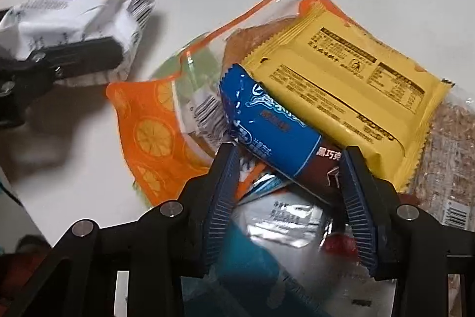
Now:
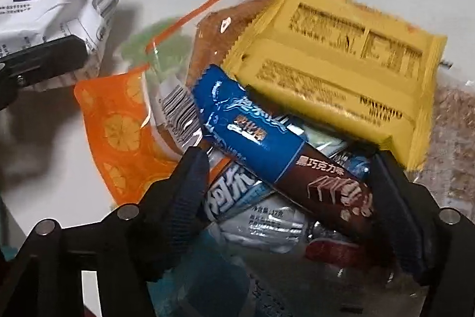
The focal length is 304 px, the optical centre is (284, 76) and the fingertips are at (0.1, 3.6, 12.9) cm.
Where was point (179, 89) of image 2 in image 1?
[212, 98]
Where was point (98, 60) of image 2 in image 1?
[129, 63]
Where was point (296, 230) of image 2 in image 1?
[313, 226]
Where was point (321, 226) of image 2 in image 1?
[336, 222]
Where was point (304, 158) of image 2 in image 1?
[323, 149]
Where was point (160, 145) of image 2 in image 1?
[194, 151]
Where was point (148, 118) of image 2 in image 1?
[179, 125]
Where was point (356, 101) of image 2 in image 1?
[354, 118]
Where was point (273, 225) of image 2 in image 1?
[292, 221]
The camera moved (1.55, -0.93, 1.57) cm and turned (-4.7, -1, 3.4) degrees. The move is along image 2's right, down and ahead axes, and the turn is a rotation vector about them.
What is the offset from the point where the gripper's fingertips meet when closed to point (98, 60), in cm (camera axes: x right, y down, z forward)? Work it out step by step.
Same point in image 1: (129, 63)
Lens distortion: too large to triangulate
Depth ≈ 14.4 cm
Right of the camera ≈ -10.2 cm
Down from the camera ≈ -0.8 cm
Offset = (right, down, depth) − fingertips = (-10.2, -0.8, 14.4) − (0.1, 3.6, 12.9) = (-10.3, -4.4, 1.5) cm
Between the fingers? no
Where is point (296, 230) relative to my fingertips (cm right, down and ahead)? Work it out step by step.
Same point in image 1: (313, 226)
Lens distortion: large, but it mostly cancels out here
Corrected for the turn = (313, 226) rotated by (4.7, 1, -3.4) degrees = (325, 194)
Disparity in y = 194 − 230 = -36 px
Pixels from centre = 194 − 76 = 118 px
Depth = (focal length × move down − pixels from centre × move ahead) ÷ disparity = (304 × (-0.93) − 118 × 1.57) ÷ (-36) = (-282.72 − 185.26) ÷ (-36) = -467.98 ÷ (-36) = 13.0 cm
Right of the camera ≈ 0.5 cm
Down from the camera ≈ 7.3 cm
Offset = (right, down, depth) − fingertips = (0.5, 7.3, 13.0) − (0.1, 3.6, 12.9) = (0.4, 3.7, 0.1) cm
Between the fingers? no
